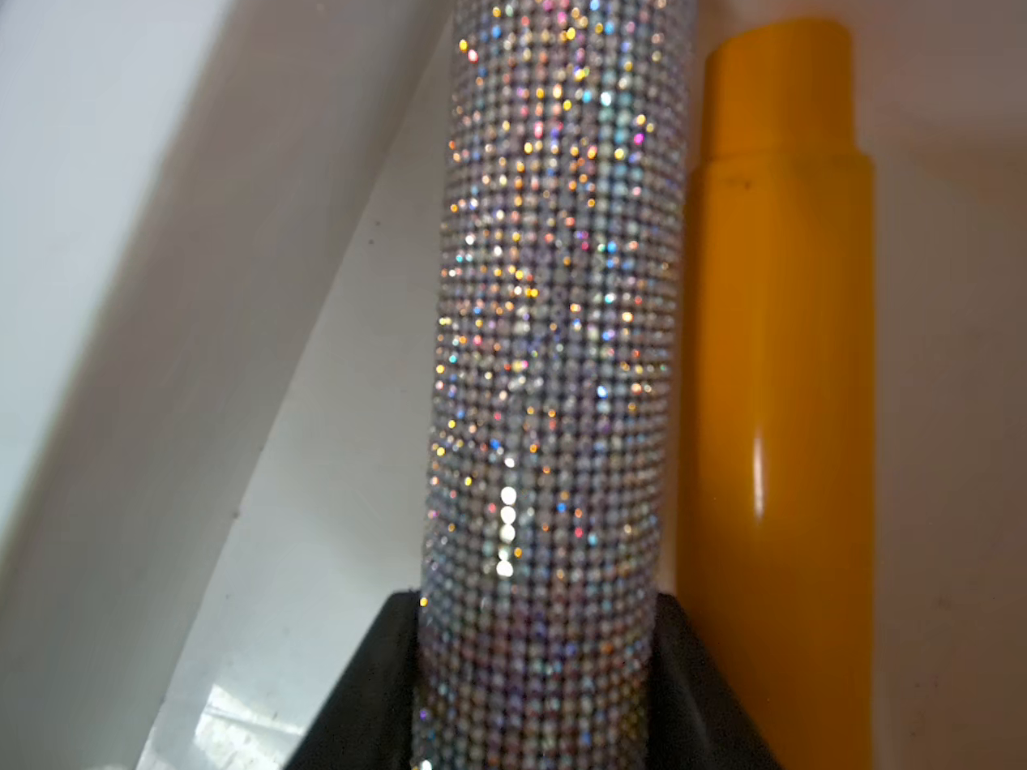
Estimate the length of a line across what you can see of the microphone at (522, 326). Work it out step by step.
True size: about 3.4 cm
Edge pixels: (437, 322), (680, 336)
Size in pixels = sqrt((680 - 437)^2 + (336 - 322)^2) = 243 px
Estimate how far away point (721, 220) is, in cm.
8.5
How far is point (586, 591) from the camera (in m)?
0.068
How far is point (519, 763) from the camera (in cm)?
6.4
